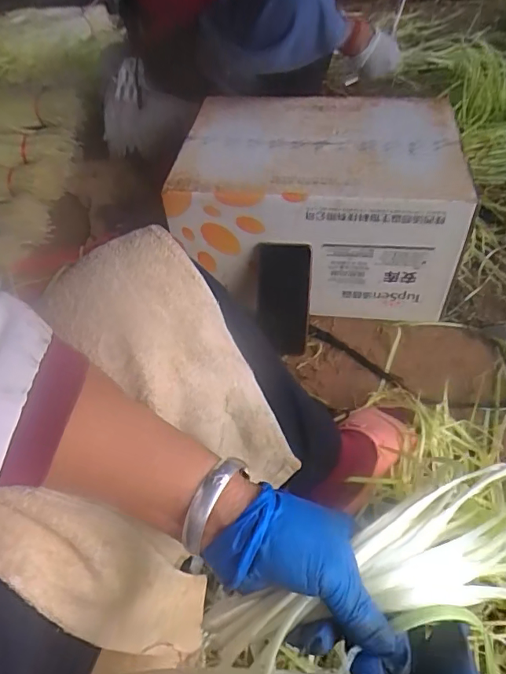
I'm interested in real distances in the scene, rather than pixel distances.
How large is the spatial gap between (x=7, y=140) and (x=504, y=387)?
3.613 feet

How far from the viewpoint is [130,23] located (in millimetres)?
961

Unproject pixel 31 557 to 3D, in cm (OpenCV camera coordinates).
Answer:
(-12.6, 12.5, 27.7)

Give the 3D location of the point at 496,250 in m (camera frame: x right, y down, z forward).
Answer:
(0.461, -0.163, 0.927)

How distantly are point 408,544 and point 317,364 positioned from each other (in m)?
0.501

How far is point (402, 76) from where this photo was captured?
3.935ft

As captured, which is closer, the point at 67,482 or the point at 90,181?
the point at 67,482

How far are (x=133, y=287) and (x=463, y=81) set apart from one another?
3.769ft

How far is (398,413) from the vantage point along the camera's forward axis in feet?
2.180

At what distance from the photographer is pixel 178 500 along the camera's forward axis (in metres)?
0.273

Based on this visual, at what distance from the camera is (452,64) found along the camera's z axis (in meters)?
1.137

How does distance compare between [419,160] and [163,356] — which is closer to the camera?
[163,356]

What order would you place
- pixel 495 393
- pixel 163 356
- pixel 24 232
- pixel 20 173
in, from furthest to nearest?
1. pixel 20 173
2. pixel 24 232
3. pixel 495 393
4. pixel 163 356

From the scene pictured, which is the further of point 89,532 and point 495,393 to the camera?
point 495,393

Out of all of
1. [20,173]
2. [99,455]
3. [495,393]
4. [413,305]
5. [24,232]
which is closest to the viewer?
[99,455]

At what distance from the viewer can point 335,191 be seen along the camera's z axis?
2.255 ft

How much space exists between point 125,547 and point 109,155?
95.8 centimetres

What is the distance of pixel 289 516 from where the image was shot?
265 millimetres

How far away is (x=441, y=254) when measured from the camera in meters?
0.720

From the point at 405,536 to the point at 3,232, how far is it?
913 millimetres

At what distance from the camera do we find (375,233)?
699 millimetres

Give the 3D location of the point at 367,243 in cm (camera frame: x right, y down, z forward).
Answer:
(16.6, -13.7, 71.2)

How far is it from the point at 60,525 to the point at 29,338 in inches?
4.41
